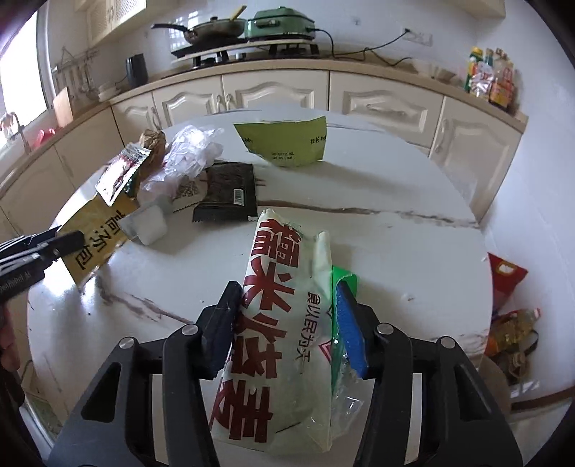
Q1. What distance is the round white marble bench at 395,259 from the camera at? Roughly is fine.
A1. about 14 cm

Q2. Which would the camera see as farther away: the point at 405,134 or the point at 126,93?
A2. the point at 126,93

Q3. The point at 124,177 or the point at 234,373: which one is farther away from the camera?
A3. the point at 124,177

